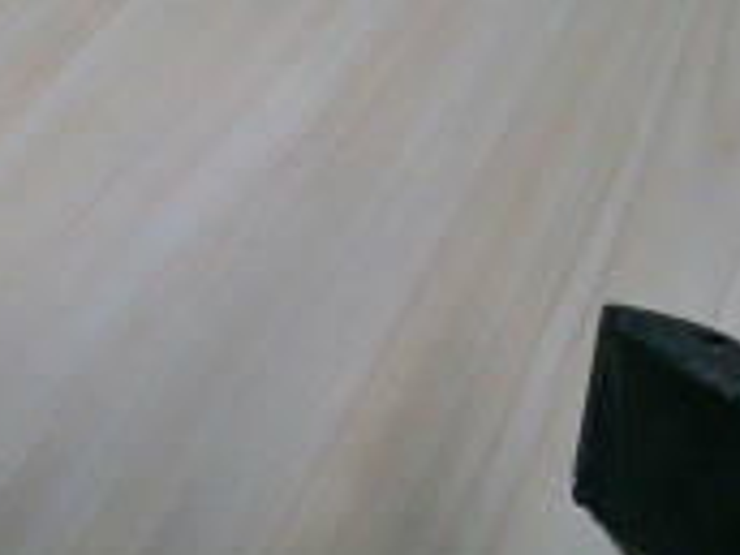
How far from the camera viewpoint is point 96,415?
0.479ft

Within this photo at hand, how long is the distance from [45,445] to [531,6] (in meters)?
0.136

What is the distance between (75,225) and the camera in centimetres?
16.4

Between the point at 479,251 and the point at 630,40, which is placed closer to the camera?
the point at 479,251

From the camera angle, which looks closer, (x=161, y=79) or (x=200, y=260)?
(x=200, y=260)

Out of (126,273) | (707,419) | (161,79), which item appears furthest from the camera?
(161,79)

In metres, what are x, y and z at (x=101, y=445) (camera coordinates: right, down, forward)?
(-0.043, 0.027, 0.144)

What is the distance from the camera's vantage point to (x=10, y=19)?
0.189 m

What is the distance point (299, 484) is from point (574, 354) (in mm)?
52

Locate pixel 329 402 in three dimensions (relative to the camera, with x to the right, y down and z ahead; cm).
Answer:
(-0.7, 2.0, 15.4)

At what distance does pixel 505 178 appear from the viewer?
184 mm

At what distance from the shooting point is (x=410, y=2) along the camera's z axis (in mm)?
205

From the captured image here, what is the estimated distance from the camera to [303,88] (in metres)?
0.189

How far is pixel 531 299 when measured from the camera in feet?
0.558

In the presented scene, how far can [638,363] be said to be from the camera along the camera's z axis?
0.301 feet

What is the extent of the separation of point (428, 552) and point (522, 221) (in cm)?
6.5

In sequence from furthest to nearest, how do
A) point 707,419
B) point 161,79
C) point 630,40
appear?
1. point 630,40
2. point 161,79
3. point 707,419

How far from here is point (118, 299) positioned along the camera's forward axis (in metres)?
0.158

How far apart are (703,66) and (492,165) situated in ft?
0.171

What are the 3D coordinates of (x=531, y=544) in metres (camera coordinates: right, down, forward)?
(0.023, 0.040, 0.147)

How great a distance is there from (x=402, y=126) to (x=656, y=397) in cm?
10.6

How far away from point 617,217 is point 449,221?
31 millimetres

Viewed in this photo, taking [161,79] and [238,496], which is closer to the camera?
[238,496]
